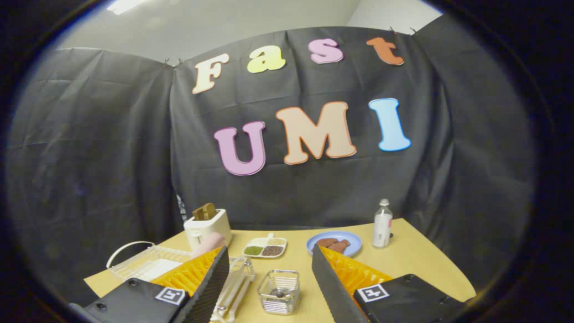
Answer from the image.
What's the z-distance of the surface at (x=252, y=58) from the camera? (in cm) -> About 89.8cm
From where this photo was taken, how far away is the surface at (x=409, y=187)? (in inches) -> About 28.7in
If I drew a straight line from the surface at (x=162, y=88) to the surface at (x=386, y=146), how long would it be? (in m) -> About 1.384m
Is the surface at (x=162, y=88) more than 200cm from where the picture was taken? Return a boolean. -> False
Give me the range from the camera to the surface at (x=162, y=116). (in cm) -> About 92.6cm
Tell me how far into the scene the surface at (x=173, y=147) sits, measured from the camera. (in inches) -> About 38.5in
